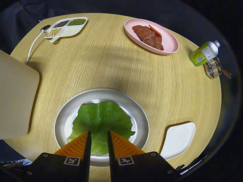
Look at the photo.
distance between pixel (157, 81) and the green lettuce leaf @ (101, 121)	187 millimeters
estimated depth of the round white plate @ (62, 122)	173 millimeters
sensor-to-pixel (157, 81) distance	254 millimeters
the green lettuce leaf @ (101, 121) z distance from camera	173 millimeters
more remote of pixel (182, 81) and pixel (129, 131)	pixel (182, 81)
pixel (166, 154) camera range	208 millimeters
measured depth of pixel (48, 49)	228 millimeters
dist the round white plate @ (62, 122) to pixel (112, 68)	196 millimeters
